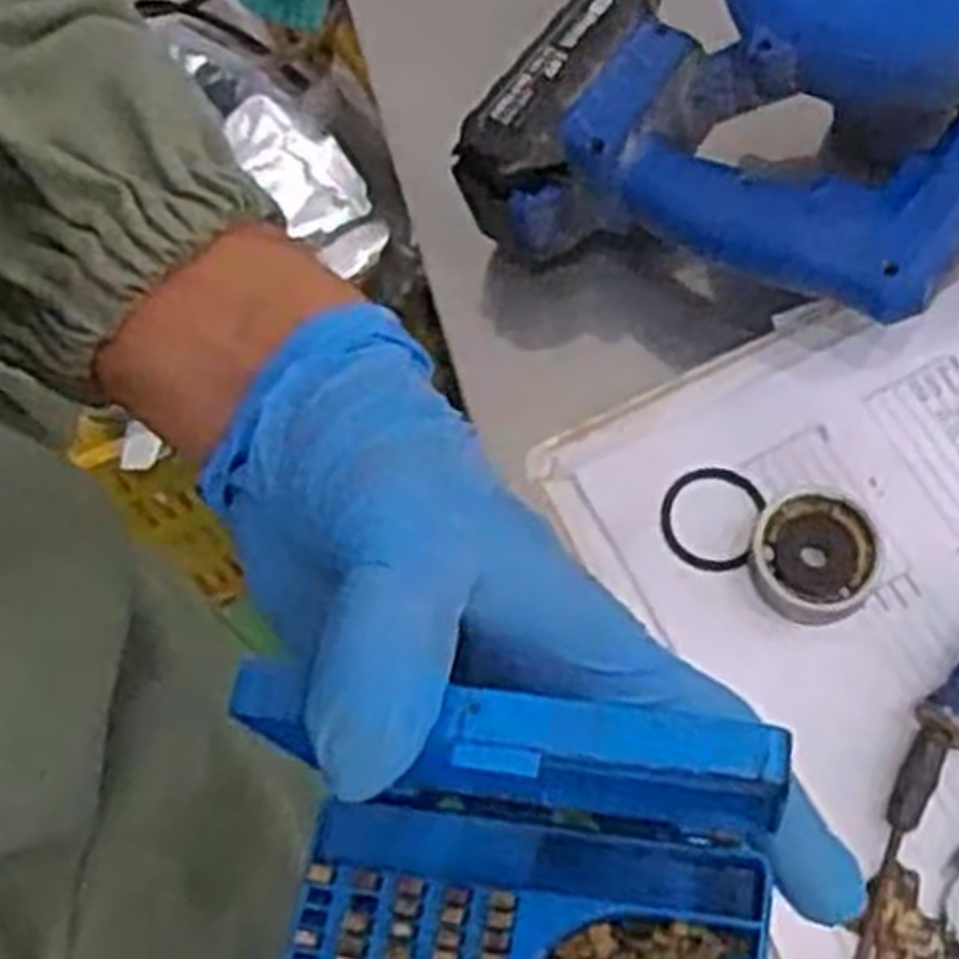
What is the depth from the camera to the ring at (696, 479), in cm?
52.9
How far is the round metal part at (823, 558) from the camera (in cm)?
51.1
